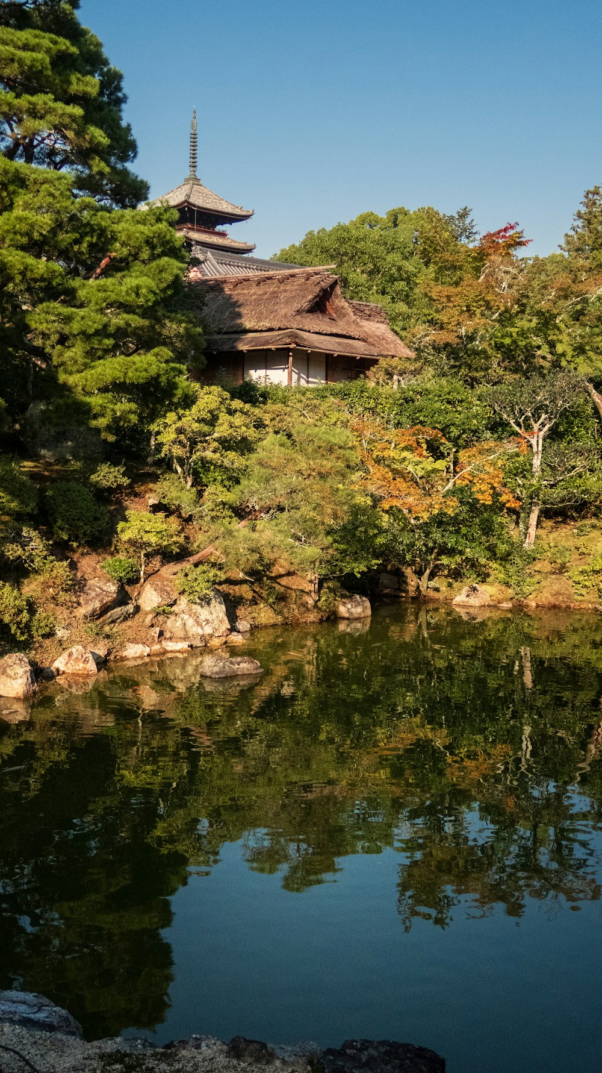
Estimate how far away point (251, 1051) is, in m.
5.723
